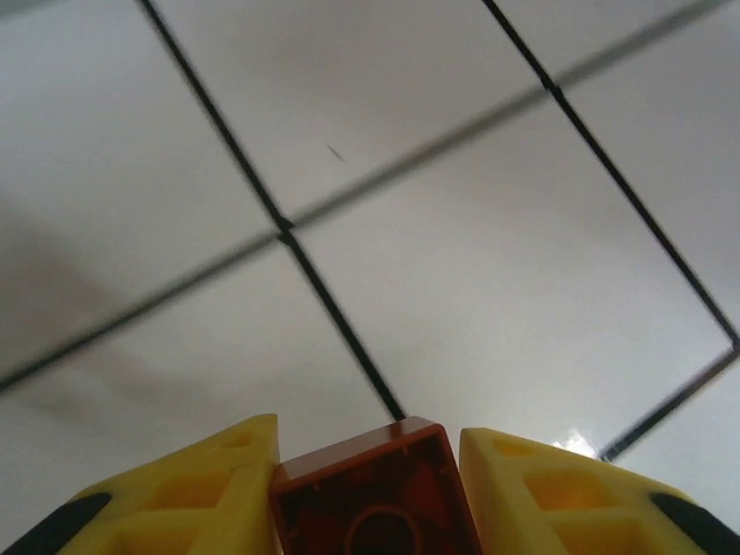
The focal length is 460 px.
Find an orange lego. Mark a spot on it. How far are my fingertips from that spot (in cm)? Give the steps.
Where the fingertips would meet: pixel (374, 446), depth ≈ 9.4 cm
Orange lego: pixel (376, 498), depth ≈ 7.7 cm
Forward = object depth − fingertip depth = 7.7 − 9.4 = -1.7 cm
Right of the fingertips ≈ 0.0 cm
Down from the fingertips ≈ 0.3 cm
Distance = √(forward² + right² + down²) = √((-1.7)² + 0.0² + 0.3²) = 1.7 cm
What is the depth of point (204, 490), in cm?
7.2
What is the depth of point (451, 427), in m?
0.122
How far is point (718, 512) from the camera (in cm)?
12.5
